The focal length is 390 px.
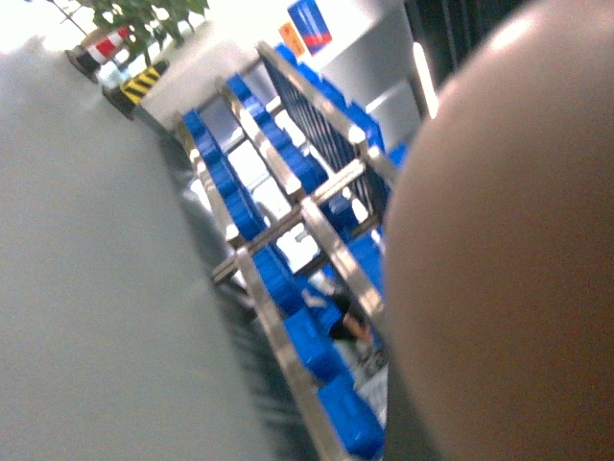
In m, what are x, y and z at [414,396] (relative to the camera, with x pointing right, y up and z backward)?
(0.018, -0.029, -0.072)

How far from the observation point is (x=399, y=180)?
0.258ft

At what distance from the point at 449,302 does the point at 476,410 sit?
1.8 cm

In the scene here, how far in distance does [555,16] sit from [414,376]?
6.3 cm

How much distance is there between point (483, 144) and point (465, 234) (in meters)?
0.014

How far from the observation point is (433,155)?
70mm

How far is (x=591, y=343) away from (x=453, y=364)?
20 millimetres

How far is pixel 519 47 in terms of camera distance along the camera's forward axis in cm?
6.2

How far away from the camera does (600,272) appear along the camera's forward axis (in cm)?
5.0

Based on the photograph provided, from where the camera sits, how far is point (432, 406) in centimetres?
6.9

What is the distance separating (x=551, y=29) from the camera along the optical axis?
0.198 feet

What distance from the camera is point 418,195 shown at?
7.1cm

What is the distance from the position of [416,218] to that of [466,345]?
23 millimetres

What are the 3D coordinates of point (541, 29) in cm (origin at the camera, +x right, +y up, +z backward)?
(3.6, 3.3, -6.1)

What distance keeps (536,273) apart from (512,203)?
10mm

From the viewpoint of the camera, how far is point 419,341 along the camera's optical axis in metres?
0.068

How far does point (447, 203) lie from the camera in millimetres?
65

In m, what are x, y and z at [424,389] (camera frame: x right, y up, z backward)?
(0.019, -0.027, -0.068)
